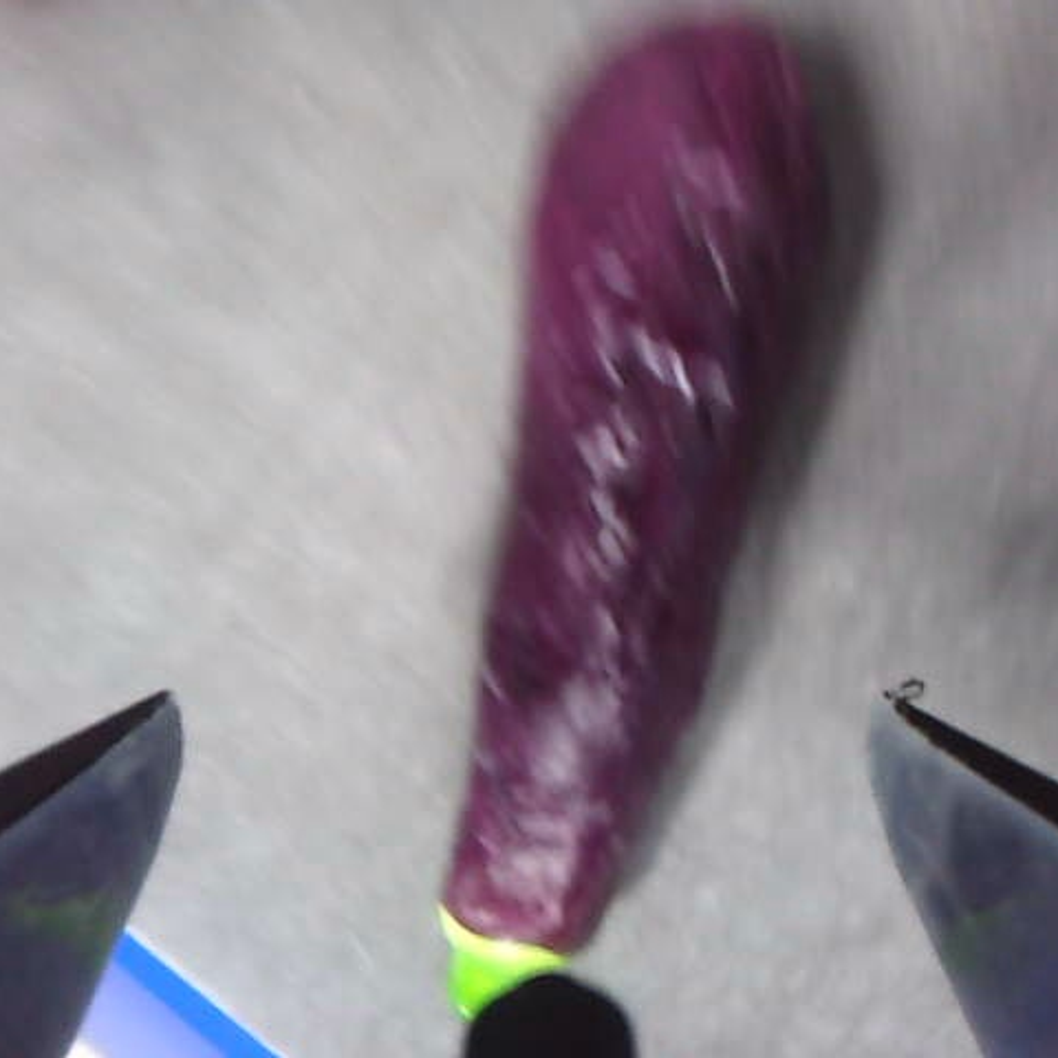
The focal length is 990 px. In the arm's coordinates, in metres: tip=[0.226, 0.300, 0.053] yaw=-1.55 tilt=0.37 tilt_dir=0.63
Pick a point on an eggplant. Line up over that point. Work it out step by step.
Eggplant: at (677, 210)
Where the gripper would land: (555, 692)
Offset right in the image ~ 0.016 m
Offset up in the image ~ 0.069 m
Image right, in the arm's axes = (cos(yaw), sin(yaw)) = (cos(-1.55), sin(-1.55)) = (0.021, -1.000)
Image up, in the arm's axes = (-sin(yaw), cos(yaw)) = (1.000, 0.021)
Move = offset right * image right + offset up * image up = 0.016 * (0.021, -1.000) + 0.069 * (1.000, 0.021) = (0.069, -0.015) m
Target = tip + move = (0.226, 0.300) + (0.069, -0.015) = (0.295, 0.285) m
Distance to move = sqrt(0.069**2 + (-0.015)**2) = 0.071 m
Lined up before moving (within 0.02 m)? 0.071 >= 0.02, so no
